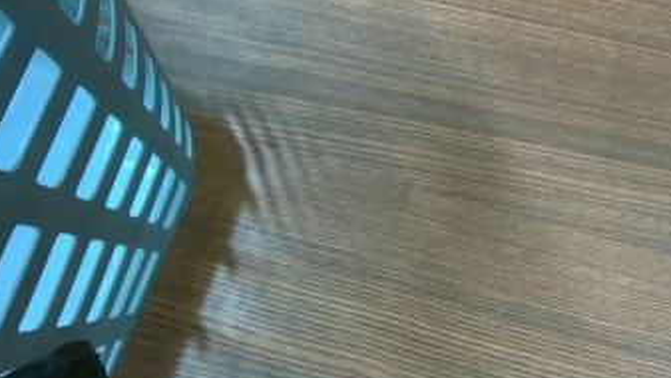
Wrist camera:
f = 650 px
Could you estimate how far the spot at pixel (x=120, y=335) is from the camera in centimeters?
approximately 29.8 cm

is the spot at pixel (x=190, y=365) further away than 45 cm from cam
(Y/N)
N

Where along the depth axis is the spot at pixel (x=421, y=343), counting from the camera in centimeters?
approximately 31.4 cm

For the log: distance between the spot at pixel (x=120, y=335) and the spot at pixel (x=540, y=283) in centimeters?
approximately 19.4 cm

